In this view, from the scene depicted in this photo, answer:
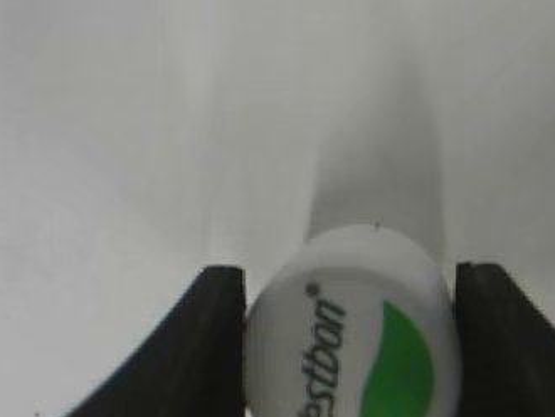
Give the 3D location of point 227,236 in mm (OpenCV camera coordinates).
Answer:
(-8, 5, 144)

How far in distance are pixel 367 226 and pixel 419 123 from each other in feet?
0.064

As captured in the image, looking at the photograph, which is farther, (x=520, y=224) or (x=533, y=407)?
(x=520, y=224)

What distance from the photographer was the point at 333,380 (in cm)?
11.0

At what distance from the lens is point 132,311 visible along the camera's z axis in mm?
152

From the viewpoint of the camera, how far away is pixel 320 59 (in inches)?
5.12

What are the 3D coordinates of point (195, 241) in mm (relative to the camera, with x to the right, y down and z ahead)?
(-14, 6, 145)

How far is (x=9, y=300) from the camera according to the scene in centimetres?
15.5

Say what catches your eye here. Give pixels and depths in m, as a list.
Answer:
- cap (350, 364): 0.110 m

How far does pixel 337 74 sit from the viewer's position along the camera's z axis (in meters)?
0.130

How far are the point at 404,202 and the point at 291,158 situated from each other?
0.066 feet

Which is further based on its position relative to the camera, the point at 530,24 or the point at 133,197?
the point at 133,197

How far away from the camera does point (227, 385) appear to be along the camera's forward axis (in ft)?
0.349

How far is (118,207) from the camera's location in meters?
0.146

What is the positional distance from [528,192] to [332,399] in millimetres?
48

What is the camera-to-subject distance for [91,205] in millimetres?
147

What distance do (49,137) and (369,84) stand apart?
0.183ft

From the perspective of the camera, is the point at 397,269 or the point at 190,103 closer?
the point at 397,269
